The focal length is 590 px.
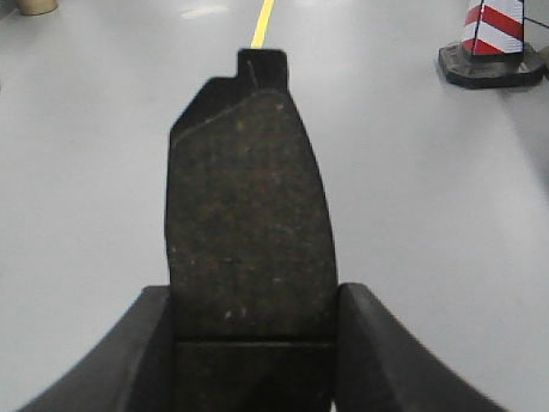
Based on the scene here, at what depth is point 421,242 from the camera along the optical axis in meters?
1.655

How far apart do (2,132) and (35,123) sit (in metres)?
0.131

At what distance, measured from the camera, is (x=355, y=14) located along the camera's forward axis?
3.098 metres

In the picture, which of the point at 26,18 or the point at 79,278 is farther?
the point at 26,18

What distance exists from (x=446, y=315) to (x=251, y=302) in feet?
4.595

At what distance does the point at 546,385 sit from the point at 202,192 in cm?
134.0

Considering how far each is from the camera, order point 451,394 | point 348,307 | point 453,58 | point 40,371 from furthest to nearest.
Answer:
point 453,58 → point 40,371 → point 348,307 → point 451,394

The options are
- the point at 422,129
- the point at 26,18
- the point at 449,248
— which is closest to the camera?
the point at 449,248

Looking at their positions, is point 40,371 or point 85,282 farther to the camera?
point 85,282

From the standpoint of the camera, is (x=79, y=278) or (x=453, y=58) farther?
(x=453, y=58)

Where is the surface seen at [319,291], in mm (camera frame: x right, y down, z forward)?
(10, 18, 128)

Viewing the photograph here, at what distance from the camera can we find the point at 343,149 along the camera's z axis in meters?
2.070

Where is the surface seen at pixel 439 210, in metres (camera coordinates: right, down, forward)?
(0.484, 0.012, 1.761)

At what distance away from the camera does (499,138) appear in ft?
6.695

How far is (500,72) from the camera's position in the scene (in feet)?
7.554

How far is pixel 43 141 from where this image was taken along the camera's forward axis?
2.303 meters

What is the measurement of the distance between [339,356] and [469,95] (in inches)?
91.86

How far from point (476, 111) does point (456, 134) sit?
18.4cm

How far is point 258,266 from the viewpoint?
0.418 feet

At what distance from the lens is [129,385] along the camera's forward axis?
91 mm

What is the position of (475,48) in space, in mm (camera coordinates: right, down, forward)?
(784, -616, 2325)

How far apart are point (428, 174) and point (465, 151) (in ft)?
0.612

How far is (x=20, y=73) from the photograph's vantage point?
9.549ft
